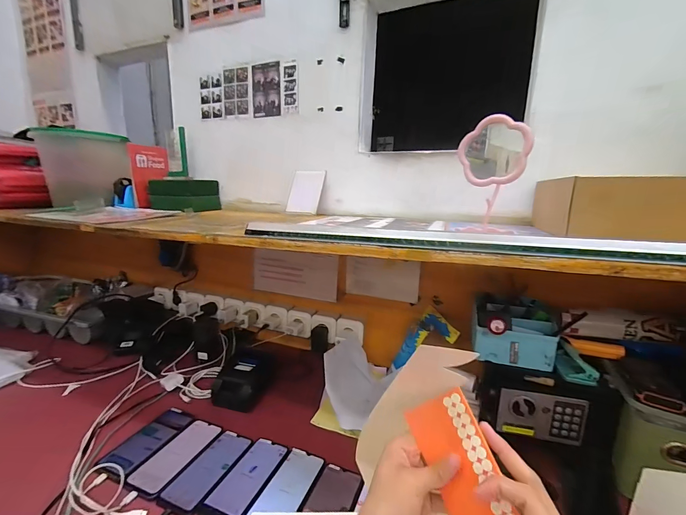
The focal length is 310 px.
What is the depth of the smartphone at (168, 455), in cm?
59.3
